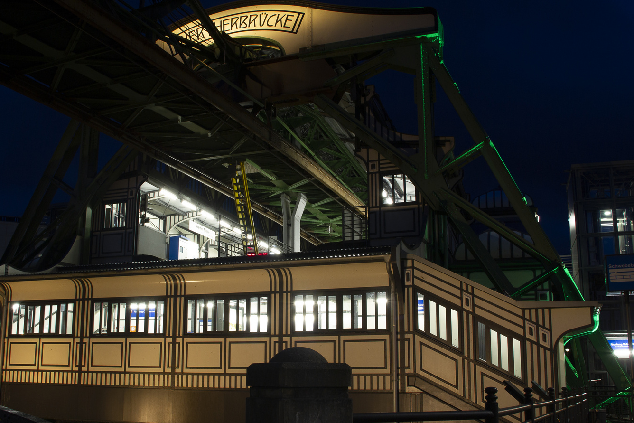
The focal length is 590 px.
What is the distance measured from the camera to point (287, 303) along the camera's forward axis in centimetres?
1563

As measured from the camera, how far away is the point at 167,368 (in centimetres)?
1634

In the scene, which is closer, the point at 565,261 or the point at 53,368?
the point at 53,368

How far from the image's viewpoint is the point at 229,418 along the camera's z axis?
50.2ft

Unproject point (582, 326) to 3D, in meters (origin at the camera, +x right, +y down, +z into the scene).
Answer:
(5.91, 2.57, 13.49)

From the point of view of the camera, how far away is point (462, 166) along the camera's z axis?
18132 mm

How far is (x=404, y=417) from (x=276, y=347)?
11.2 meters

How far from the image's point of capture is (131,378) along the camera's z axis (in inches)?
655

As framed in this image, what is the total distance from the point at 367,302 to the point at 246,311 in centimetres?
336

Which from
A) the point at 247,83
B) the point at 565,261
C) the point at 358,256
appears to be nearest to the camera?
the point at 358,256

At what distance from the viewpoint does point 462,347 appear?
14.3 meters

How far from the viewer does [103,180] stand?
76.1 ft

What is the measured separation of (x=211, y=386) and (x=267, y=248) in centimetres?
1992

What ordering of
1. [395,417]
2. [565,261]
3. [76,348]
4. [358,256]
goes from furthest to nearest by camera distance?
[565,261], [76,348], [358,256], [395,417]

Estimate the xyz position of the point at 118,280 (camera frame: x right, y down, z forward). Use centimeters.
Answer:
(-585, 204, 1725)

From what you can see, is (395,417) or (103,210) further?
(103,210)

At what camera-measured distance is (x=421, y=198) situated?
21.2 meters

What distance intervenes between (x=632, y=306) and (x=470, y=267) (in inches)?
464

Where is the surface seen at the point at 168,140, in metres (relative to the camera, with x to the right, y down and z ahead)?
(-5.55, -2.66, 22.04)

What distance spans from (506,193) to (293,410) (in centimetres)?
1453

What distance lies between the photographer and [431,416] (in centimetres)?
499

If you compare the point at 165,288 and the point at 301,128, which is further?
the point at 301,128

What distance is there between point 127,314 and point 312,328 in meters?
5.75
